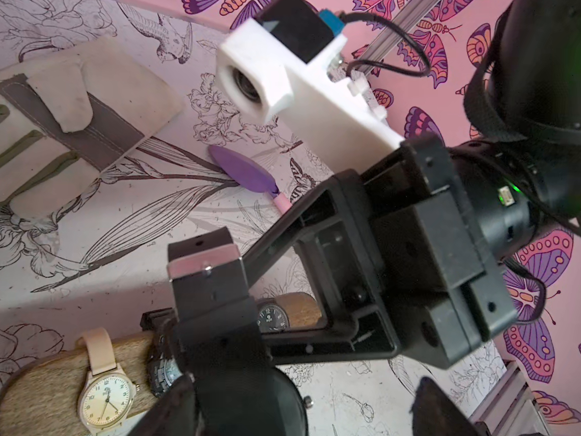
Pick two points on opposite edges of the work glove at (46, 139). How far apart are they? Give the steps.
Real size ≈ 14.9 cm
Edges: (12, 65), (74, 197)
Apparent size = √((74 - 12)² + (197 - 65)²) = 146 px
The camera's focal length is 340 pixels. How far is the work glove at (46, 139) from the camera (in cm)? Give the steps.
Distance = focal length × real size / apparent size = 340 × 14.9 / 146 = 34.7 cm
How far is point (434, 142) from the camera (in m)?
0.112
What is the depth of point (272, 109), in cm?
14.9
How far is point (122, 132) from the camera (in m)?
0.402
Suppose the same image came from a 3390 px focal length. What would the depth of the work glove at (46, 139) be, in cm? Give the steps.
Distance = focal length × real size / apparent size = 3390 × 14.9 / 146 = 346.0 cm
